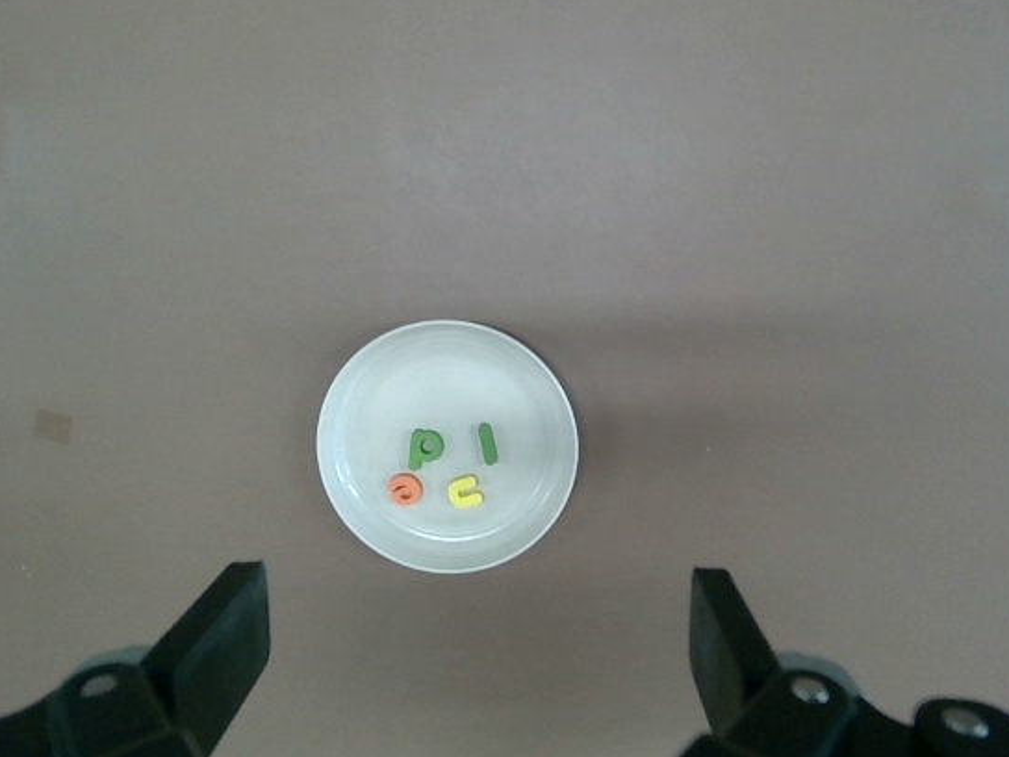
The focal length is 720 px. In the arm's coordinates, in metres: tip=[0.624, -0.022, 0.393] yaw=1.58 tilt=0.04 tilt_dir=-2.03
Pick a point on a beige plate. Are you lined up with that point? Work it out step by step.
Beige plate: pixel (381, 410)
Where the gripper would land: (532, 351)
Offset right in the picture ≈ -0.120 m
Offset up in the picture ≈ -0.048 m
Picture right, in the arm's axes = (cos(yaw), sin(yaw)) = (cos(1.58), sin(1.58)) = (-0.009, 1.000)
Picture up, in the arm's axes = (-sin(yaw), cos(yaw)) = (-1.000, -0.009)
Move = offset right · picture right + offset up · picture up = -0.120 · (-0.009, 1.000) + (-0.048) · (-1.000, -0.009) = (0.049, -0.120) m
Target = tip + move = (0.624, -0.022) + (0.049, -0.120) = (0.673, -0.142) m
Length of the move = √(0.049² + (-0.120)²) = 0.130 m
Lined up (within 0.02 m)? 0.130 ≥ 0.02, so no
